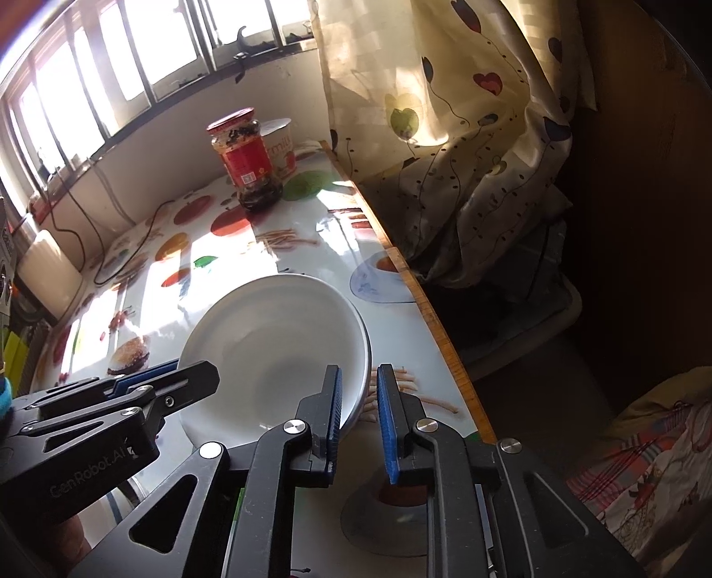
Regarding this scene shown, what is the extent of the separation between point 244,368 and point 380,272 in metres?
0.128

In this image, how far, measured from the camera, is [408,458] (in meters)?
0.068

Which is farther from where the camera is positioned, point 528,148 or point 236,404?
point 528,148

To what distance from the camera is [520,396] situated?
648mm

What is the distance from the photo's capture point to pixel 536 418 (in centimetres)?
59.8

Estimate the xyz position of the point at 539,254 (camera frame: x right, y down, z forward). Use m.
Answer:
(0.357, -0.091, 0.439)

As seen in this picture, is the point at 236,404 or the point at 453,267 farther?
the point at 453,267

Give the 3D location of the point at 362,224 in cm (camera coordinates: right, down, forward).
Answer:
(0.7, -7.8, 26.8)

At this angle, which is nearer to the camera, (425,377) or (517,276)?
(425,377)

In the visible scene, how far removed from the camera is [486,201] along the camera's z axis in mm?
345

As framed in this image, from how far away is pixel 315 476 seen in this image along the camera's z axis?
0.209ft

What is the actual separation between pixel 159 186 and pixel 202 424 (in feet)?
1.887

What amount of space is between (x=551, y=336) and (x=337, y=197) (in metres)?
0.552

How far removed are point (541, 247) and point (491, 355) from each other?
0.240 m

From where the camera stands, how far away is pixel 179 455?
0.154 m

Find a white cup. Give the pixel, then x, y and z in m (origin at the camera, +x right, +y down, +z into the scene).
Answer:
(281, 142), at (-0.110, -0.234, 0.342)

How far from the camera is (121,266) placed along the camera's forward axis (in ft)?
1.186

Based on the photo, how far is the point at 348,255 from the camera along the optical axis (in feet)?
0.794
